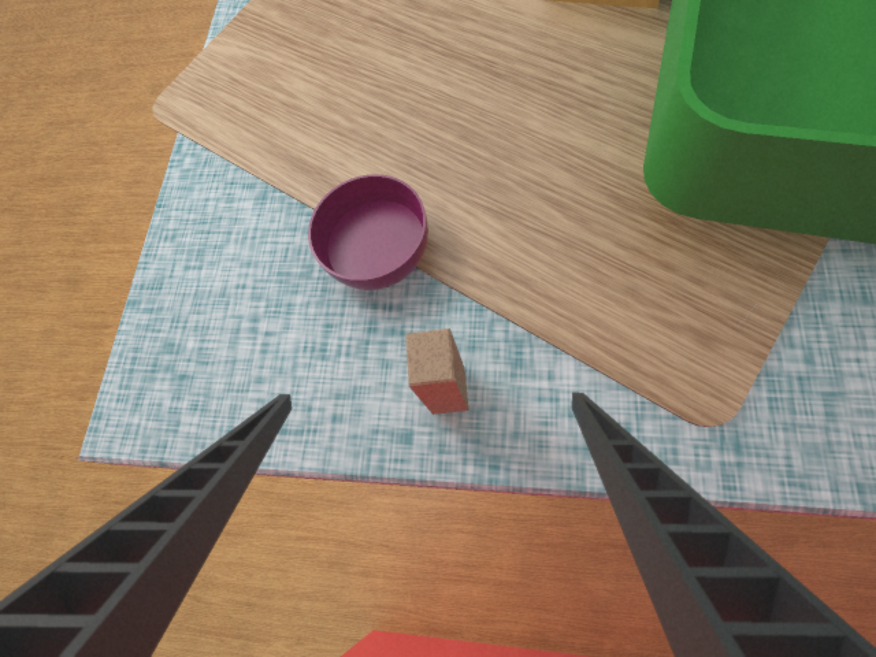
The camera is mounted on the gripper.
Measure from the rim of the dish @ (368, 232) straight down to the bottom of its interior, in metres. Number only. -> 0.016
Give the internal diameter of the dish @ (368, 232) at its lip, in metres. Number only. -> 0.052
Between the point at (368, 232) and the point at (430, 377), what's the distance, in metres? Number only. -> 0.104
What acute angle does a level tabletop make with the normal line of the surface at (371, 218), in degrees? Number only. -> 90
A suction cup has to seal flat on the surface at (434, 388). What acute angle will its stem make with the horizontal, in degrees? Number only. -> 2
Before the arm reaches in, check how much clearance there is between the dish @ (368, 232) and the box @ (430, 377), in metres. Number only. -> 0.041
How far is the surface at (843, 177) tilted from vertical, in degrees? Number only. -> 0
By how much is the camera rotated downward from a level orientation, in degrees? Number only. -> 68
